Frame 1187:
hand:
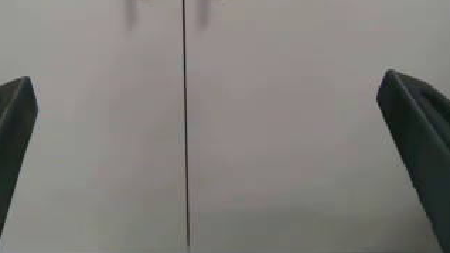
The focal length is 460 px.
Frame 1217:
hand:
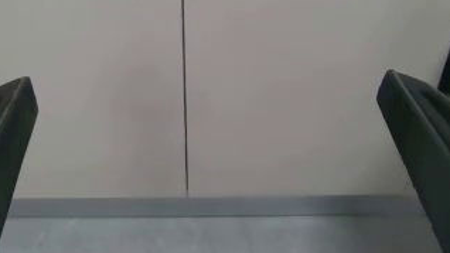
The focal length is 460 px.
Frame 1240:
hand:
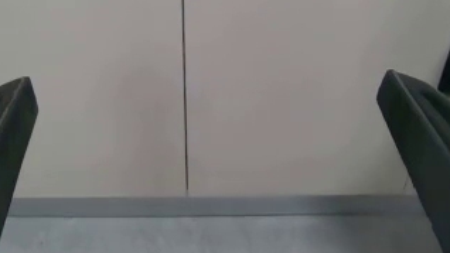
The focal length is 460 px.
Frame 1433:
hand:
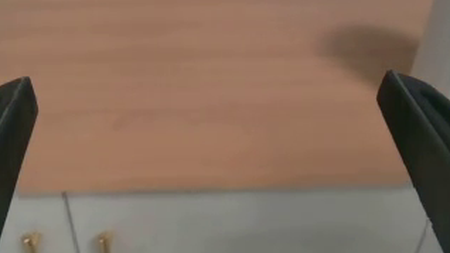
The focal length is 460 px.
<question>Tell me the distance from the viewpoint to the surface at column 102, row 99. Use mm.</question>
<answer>The camera is 553 mm from the surface at column 102, row 99.</answer>
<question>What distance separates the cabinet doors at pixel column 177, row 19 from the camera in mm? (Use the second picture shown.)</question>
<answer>About 672 mm from the camera.</answer>
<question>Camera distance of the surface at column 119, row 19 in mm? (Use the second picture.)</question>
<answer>Around 661 mm.</answer>
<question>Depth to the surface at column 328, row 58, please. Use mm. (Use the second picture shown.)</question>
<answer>Around 739 mm.</answer>
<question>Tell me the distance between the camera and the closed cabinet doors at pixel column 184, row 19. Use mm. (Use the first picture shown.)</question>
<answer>519 mm or so.</answer>
